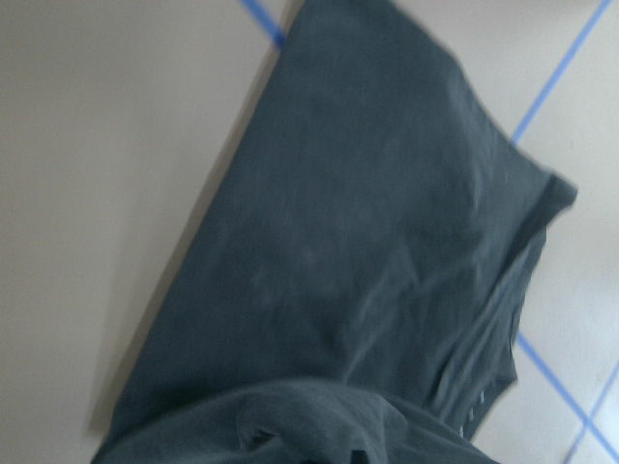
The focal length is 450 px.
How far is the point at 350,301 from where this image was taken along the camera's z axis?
0.329m

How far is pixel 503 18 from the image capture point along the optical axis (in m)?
0.381

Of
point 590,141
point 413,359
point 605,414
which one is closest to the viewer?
point 413,359

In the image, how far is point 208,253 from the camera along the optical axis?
280mm

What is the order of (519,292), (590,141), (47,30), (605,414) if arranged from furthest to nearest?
(605,414) → (590,141) → (519,292) → (47,30)

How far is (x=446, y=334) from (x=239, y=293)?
19.5cm

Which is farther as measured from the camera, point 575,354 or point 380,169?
point 575,354

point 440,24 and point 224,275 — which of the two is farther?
point 440,24

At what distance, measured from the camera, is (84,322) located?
0.842 ft

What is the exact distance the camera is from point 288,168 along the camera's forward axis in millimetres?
294

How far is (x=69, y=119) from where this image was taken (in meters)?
0.239

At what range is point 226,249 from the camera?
0.284 m

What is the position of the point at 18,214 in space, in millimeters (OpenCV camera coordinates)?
(-153, -11, 235)

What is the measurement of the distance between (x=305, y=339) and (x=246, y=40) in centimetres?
20.0

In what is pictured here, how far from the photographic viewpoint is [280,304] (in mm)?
304

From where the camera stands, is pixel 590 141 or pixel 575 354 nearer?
pixel 590 141

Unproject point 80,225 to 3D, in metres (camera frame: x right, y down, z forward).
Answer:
(-0.128, -0.005, 0.250)

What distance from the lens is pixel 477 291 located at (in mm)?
397

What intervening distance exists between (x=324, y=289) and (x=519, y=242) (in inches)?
8.57

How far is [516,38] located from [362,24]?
0.169m

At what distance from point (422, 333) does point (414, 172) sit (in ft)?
0.441

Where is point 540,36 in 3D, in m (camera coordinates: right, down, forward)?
(0.209, -0.180, 0.407)

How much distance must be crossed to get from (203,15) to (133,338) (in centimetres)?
19.5
